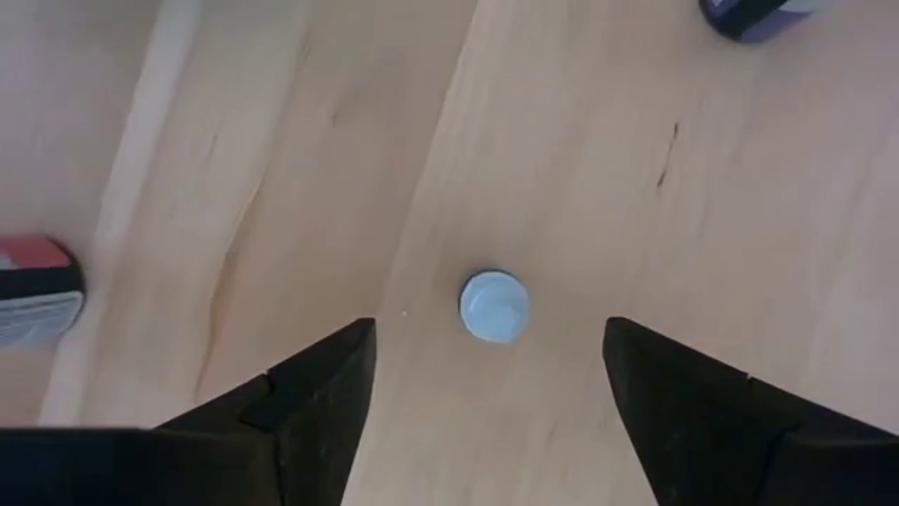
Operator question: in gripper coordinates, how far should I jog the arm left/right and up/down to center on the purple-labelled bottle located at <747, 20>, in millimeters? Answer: 78mm right / 76mm up
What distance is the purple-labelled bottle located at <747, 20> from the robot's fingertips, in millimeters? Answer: ~122mm
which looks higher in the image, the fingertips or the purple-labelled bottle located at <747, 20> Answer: the purple-labelled bottle located at <747, 20>
